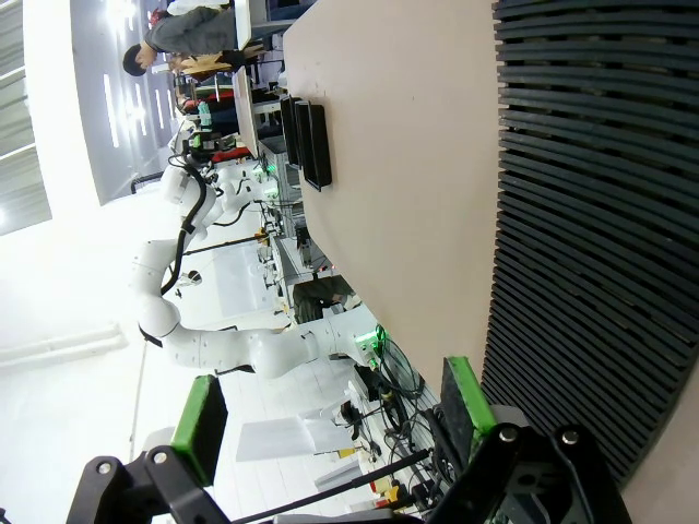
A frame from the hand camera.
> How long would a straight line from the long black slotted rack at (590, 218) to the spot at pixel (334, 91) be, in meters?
0.56 metres.
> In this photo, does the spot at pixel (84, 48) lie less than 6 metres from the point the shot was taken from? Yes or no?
Yes.
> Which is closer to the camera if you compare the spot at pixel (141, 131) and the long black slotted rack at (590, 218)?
The long black slotted rack at (590, 218).
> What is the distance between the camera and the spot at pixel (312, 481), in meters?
2.83 metres.
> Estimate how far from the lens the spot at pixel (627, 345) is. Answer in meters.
0.19 metres.
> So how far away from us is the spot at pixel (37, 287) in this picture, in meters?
3.53 metres.
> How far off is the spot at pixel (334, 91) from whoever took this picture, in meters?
0.65 metres.
